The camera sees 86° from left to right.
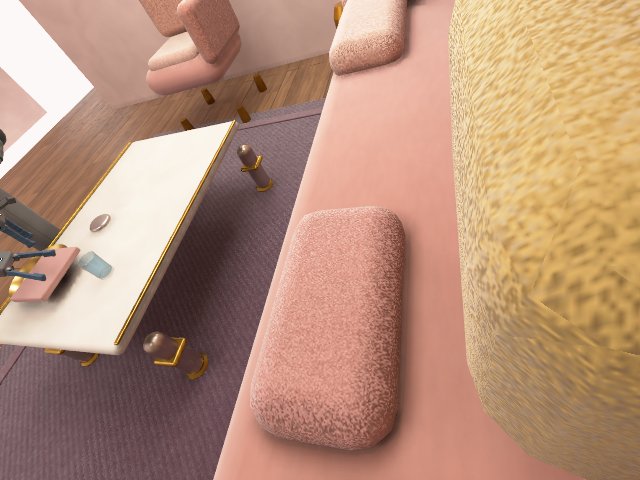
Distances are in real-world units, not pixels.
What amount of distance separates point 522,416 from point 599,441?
55 millimetres

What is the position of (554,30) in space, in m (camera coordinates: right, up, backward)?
(0.140, 0.125, -0.204)

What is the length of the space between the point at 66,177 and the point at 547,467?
4.155 metres

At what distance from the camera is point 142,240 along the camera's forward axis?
1.520 m

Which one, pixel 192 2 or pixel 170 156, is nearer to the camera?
pixel 170 156

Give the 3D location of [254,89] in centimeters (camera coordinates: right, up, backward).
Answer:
(-61.4, 141.2, -319.6)

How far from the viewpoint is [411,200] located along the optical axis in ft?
2.617

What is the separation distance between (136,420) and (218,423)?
0.418 metres

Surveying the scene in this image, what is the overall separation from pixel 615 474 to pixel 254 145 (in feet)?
8.475

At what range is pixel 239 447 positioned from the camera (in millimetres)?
591

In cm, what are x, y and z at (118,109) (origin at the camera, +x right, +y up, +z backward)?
(-243.0, 157.4, -410.8)

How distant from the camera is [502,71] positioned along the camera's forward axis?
8.88 inches

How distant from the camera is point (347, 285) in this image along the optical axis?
618 mm

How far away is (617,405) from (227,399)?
1481 millimetres

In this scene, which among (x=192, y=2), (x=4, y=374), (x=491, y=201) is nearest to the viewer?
(x=491, y=201)

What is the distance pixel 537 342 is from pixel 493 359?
0.192 feet

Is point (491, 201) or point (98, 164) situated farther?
point (98, 164)

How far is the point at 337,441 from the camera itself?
51.2 cm

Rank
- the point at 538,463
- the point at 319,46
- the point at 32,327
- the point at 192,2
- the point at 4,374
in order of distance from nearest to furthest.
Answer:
the point at 538,463, the point at 32,327, the point at 4,374, the point at 192,2, the point at 319,46

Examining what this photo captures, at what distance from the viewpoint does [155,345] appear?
4.295 ft

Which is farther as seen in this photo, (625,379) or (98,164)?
(98,164)

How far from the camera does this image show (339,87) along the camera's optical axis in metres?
1.232

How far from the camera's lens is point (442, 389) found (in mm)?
540
